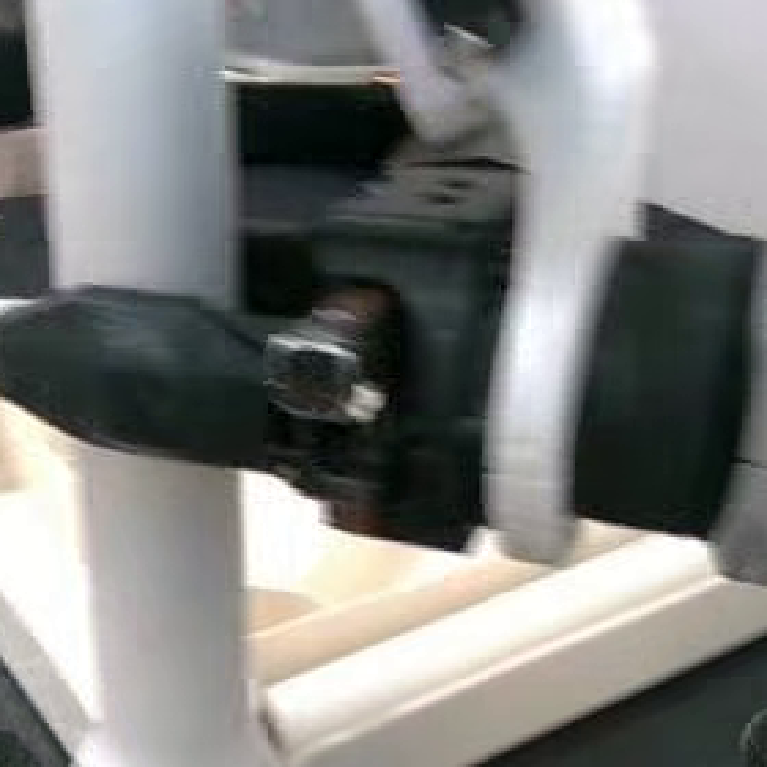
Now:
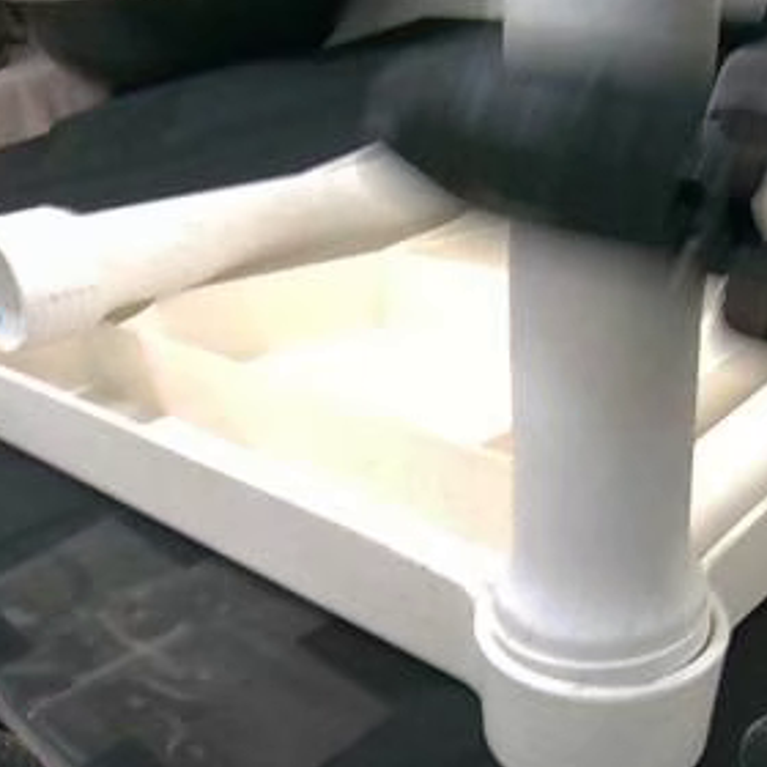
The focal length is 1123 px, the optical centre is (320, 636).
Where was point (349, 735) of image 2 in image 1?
out of view
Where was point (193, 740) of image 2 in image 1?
out of view
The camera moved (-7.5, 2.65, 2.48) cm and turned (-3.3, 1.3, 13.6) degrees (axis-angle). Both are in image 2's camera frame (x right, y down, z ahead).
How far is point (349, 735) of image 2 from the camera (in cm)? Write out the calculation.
Match in image 1: out of view, so can't triangulate
Depth: about 27.6 cm
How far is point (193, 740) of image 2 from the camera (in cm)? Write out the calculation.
Match in image 1: out of view, so can't triangulate
Depth: about 28.1 cm
